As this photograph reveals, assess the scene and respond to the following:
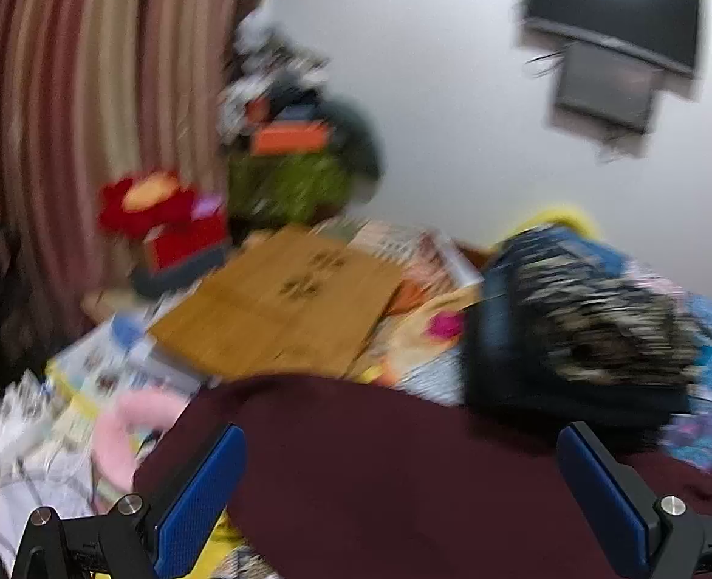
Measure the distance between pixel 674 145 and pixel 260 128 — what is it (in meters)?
1.58

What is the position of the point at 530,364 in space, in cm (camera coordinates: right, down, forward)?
(14.0, 5.9, 27.3)

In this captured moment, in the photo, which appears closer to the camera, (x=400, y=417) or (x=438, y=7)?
(x=400, y=417)

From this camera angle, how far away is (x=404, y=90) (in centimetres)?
144.1

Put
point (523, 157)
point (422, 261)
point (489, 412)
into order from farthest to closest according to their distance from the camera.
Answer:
1. point (523, 157)
2. point (422, 261)
3. point (489, 412)

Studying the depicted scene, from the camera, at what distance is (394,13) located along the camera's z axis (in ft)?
4.28

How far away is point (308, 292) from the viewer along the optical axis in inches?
27.19

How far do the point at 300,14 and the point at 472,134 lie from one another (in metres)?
1.09

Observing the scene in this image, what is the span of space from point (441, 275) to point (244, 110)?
1.09 m

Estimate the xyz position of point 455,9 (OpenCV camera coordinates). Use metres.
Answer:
(0.360, -1.172, 1.184)

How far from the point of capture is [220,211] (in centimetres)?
99.0

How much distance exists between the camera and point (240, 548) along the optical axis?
26.0cm

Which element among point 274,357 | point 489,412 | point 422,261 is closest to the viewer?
point 489,412

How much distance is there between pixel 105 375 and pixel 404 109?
1461 mm

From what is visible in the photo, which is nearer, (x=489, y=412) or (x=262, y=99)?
(x=489, y=412)

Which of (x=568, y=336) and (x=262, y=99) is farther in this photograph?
(x=262, y=99)

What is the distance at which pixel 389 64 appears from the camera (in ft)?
4.67

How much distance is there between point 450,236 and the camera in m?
1.60

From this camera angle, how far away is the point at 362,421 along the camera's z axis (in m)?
0.34

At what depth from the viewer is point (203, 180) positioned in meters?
1.47

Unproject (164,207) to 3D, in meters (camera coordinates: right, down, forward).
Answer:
(-0.466, -0.204, 0.804)

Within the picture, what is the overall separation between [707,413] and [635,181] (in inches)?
46.20

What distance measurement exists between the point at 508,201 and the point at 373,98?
2.452 feet
